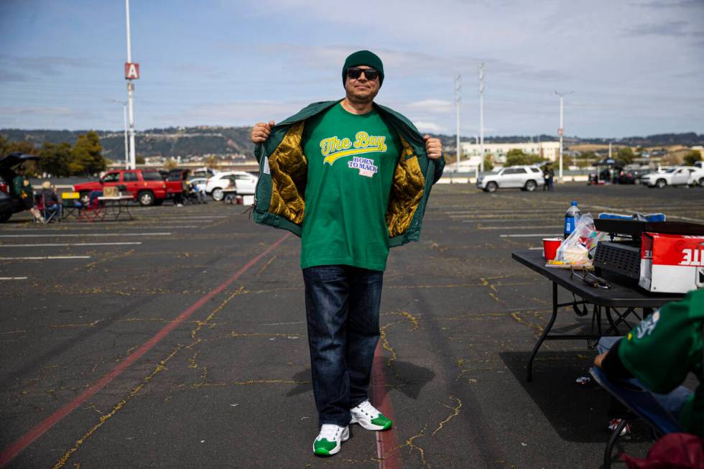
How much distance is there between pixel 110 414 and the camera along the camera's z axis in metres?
3.98

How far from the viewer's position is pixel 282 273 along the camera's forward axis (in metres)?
9.55

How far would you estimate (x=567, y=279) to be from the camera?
3723mm

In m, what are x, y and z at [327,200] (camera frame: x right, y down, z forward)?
(-0.13, -0.19, 3.47)

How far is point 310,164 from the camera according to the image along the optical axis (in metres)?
3.59

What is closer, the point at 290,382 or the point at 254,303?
the point at 290,382

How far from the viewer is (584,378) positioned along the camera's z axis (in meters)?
4.45

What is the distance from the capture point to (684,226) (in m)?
3.28

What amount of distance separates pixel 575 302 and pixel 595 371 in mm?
2524

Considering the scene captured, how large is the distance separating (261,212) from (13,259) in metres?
9.73

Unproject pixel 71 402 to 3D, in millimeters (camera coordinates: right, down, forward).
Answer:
(-1904, 1141, 4215)

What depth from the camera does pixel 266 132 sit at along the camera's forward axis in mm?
3676

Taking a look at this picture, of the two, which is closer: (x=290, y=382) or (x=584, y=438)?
(x=584, y=438)

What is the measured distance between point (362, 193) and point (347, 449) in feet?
4.70

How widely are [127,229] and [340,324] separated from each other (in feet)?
50.0

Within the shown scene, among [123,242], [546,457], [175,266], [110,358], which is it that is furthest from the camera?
[123,242]

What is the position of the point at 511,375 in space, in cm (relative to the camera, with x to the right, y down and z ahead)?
(119, 105, 462)

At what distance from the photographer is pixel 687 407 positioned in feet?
6.64

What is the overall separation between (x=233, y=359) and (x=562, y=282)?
108 inches

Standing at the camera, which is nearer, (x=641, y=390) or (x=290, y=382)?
(x=641, y=390)

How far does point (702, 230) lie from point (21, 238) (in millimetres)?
15979

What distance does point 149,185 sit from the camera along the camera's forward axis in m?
29.6

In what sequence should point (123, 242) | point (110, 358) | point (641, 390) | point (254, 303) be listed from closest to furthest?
point (641, 390) < point (110, 358) < point (254, 303) < point (123, 242)
